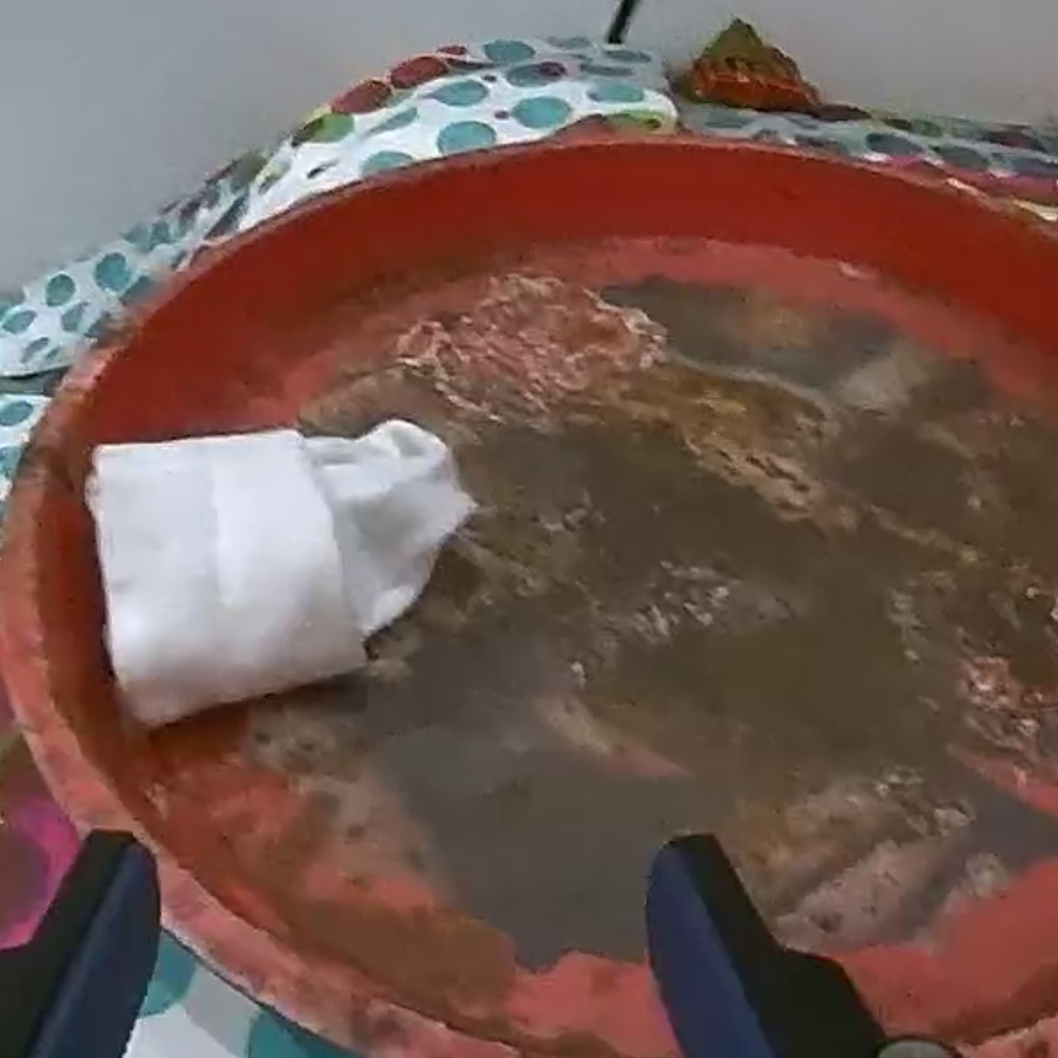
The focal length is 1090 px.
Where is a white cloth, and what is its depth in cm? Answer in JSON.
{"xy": [254, 556], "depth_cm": 21.8}
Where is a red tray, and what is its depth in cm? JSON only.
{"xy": [876, 547], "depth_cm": 25.6}
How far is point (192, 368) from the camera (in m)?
0.32
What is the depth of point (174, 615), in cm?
21.3
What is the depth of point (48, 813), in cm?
22.7
